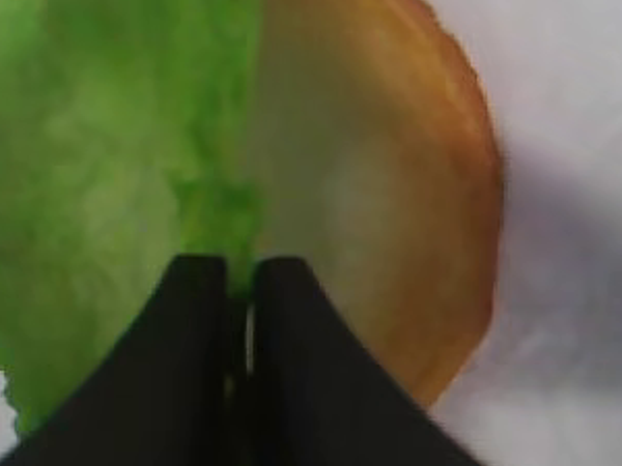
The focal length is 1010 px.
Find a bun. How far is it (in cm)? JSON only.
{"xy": [374, 154], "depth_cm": 15.1}
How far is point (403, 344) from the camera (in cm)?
15.3
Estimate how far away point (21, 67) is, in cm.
18.3
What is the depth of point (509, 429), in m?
0.163
